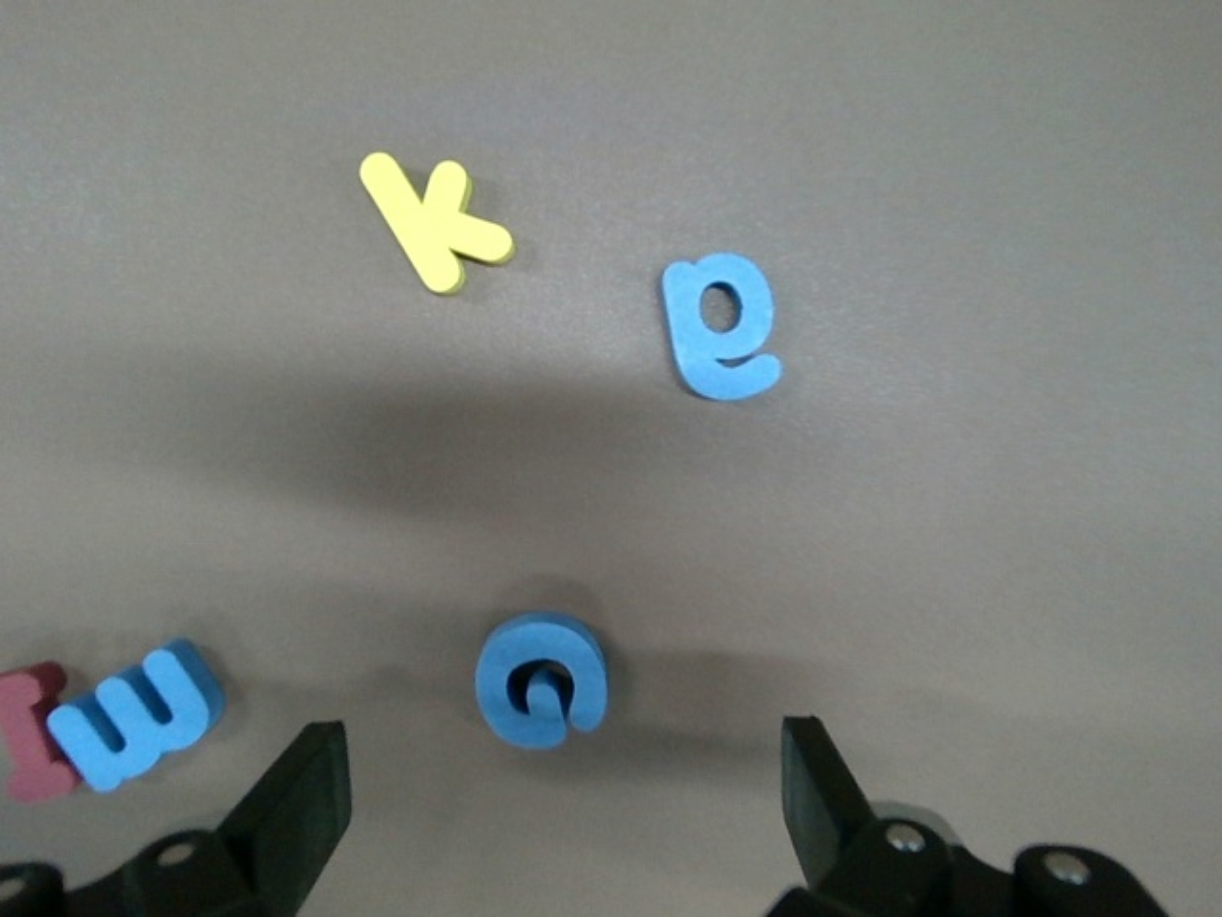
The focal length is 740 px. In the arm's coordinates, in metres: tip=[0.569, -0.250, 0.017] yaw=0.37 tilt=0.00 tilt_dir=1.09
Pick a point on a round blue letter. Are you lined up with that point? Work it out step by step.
Round blue letter: at (543, 681)
Where the gripper would land: (569, 704)
Error right in the picture ≈ -0.006 m
Error up in the picture ≈ 0.006 m
Picture right, in the arm's axes = (cos(yaw), sin(yaw)) = (cos(0.37), sin(0.37)) = (0.932, 0.362)
Picture up, in the arm's axes = (-sin(yaw), cos(yaw)) = (-0.362, 0.932)
Move = error right × picture right + error up × picture up = -0.006 × (0.932, 0.362) + 0.006 × (-0.362, 0.932) = (-0.008, 0.003) m
Goal = tip + move = (0.569, -0.250) + (-0.008, 0.003) = (0.561, -0.247) m
Length of the move = √((-0.008)² + 0.003²) = 0.009 m
Lined up (within 0.02 m)? 0.009 < 0.02, so yes
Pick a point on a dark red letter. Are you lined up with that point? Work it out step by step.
Dark red letter: at (29, 732)
Where the gripper would land: (569, 704)
Error right in the picture ≈ -0.131 m
Error up in the picture ≈ -0.005 m
Picture right, in the arm's axes = (cos(yaw), sin(yaw)) = (cos(0.37), sin(0.37)) = (0.932, 0.362)
Picture up, in the arm's axes = (-sin(yaw), cos(yaw)) = (-0.362, 0.932)
Move = error right × picture right + error up × picture up = -0.131 × (0.932, 0.362) + (-0.005) × (-0.362, 0.932) = (-0.120, -0.052) m
Goal = tip + move = (0.569, -0.250) + (-0.120, -0.052) = (0.449, -0.302) m
Length of the move = √((-0.120)² + (-0.052)²) = 0.131 m
Lined up (within 0.02 m)? 0.131 ≥ 0.02, so no
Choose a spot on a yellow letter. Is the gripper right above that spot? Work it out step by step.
Yellow letter: at (436, 222)
Where the gripper would land: (569, 704)
Error right in the picture ≈ -0.027 m
Error up in the picture ≈ 0.113 m
Picture right, in the arm's axes = (cos(yaw), sin(yaw)) = (cos(0.37), sin(0.37)) = (0.932, 0.362)
Picture up, in the arm's axes = (-sin(yaw), cos(yaw)) = (-0.362, 0.932)
Move = error right × picture right + error up × picture up = -0.027 × (0.932, 0.362) + 0.113 × (-0.362, 0.932) = (-0.066, 0.096) m
Goal = tip + move = (0.569, -0.250) + (-0.066, 0.096) = (0.503, -0.154) m
Length of the move = √((-0.066)² + 0.096²) = 0.116 m
Lined up (within 0.02 m)? 0.116 ≥ 0.02, so no
